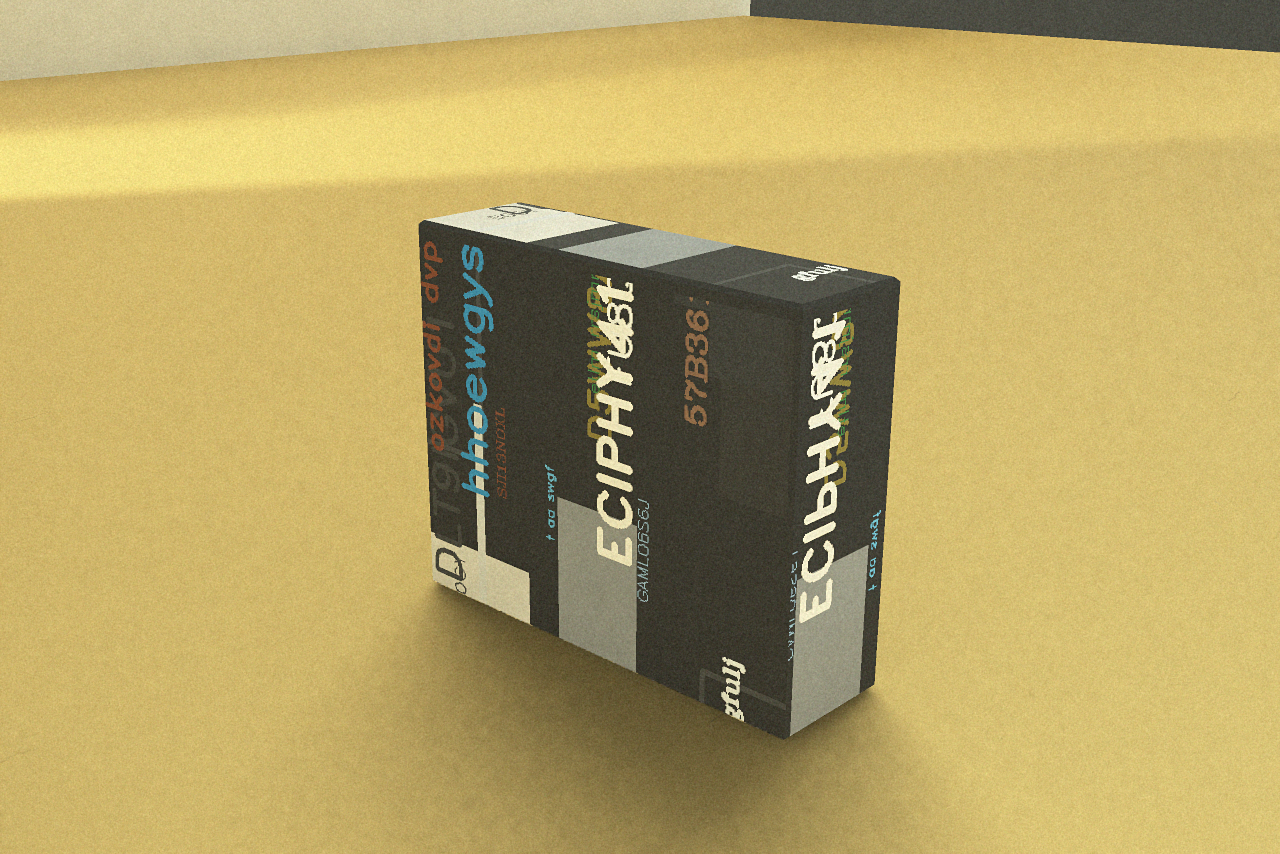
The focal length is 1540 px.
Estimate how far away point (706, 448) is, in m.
0.253
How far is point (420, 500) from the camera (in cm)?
35.8
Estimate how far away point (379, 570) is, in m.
0.321
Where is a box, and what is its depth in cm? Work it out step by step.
Position in the image: (663, 451)
Edges: (632, 671), (661, 230)
Apparent size = sqrt((661 - 632)**2 + (671 - 230)**2) = 442 px
True size ~ 8.0 cm
Distance = focal length * true size / apparent size = 1540 * 8.0 / 442 = 27.9 cm
